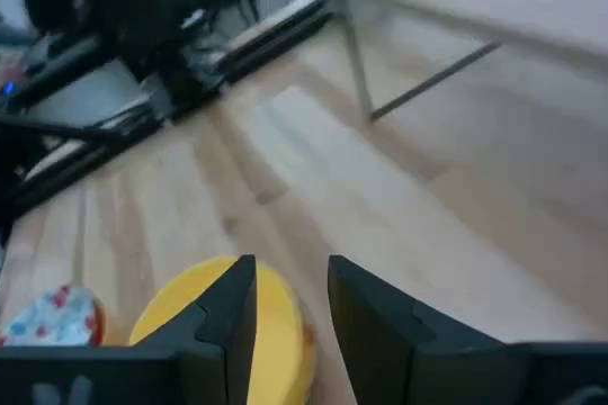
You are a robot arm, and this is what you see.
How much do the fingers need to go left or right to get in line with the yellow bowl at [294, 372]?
right by 9 millimeters
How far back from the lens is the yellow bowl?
192 millimeters
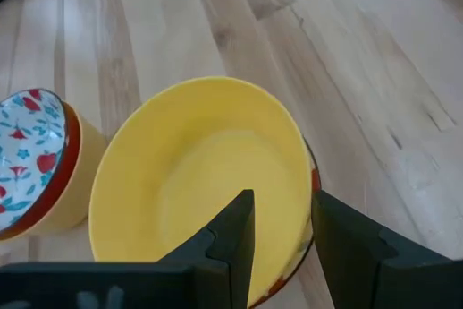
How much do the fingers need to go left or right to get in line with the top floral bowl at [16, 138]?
left by 227 millimeters
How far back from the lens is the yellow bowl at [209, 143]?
177 millimeters
